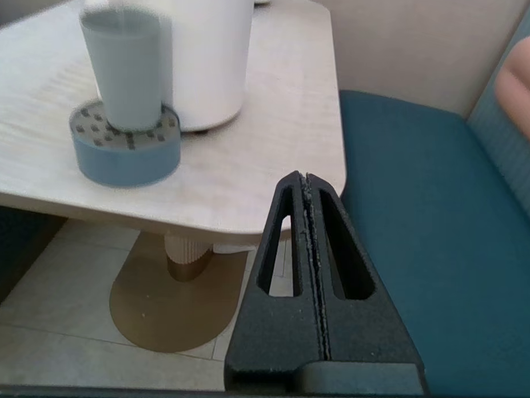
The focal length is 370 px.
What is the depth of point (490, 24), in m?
1.272
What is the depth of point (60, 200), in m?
0.385
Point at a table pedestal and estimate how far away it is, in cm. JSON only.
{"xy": [174, 294], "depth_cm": 119.6}
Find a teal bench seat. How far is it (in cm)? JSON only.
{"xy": [512, 342], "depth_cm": 70.0}
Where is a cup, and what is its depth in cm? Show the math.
Position in the image: (119, 44)
Edge pixels: (93, 69), (160, 67)
Apparent span = √((160 - 93)² + (69 - 67)²) = 67 px
Real span ≈ 6.6 cm
Distance = focal length · real span / apparent span = 370 · 6.6 / 67 = 36.4 cm
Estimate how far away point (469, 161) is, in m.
1.200
